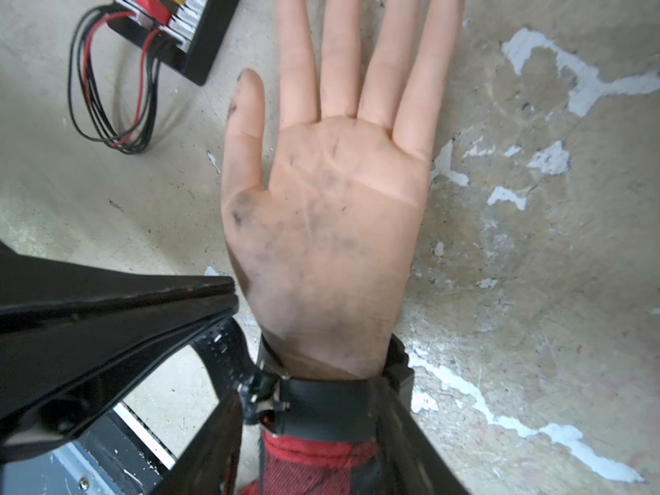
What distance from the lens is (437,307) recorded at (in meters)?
0.152

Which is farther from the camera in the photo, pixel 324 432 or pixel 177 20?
pixel 177 20

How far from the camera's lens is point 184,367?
7.51 inches

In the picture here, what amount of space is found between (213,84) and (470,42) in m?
0.142

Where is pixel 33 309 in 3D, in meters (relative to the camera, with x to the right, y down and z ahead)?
(-0.081, 0.016, 0.069)

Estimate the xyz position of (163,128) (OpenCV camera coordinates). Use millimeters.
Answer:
(-112, -74, 177)

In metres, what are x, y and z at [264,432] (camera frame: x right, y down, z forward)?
(-0.027, 0.071, 0.112)

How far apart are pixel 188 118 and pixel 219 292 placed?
125 millimetres

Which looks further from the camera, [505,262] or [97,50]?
[97,50]

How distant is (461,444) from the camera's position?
156 millimetres

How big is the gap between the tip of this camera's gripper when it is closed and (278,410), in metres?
0.019

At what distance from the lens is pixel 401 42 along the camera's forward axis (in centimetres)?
11.4

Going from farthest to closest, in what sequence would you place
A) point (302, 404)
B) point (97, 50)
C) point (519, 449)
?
point (97, 50), point (519, 449), point (302, 404)

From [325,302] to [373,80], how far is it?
0.088 meters

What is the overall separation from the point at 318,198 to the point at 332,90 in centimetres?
4.7

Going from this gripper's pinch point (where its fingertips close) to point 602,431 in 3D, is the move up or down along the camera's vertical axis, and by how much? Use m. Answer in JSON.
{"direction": "down", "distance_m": 0.030}

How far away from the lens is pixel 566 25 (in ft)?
0.428

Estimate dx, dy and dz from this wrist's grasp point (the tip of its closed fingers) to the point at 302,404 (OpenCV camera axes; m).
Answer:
(-0.003, 0.005, 0.010)

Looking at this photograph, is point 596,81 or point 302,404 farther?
point 596,81

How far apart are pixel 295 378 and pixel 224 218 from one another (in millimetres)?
69

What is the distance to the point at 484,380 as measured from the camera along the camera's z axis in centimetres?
15.1

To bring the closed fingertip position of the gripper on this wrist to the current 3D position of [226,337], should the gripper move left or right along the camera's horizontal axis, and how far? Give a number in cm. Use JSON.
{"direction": "left", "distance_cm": 3.7}

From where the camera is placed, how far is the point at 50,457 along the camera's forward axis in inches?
8.76

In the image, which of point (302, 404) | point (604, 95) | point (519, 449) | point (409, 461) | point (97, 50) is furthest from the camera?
point (97, 50)

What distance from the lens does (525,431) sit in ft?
0.489

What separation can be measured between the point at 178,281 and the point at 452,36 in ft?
0.451

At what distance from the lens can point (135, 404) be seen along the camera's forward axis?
0.204 m
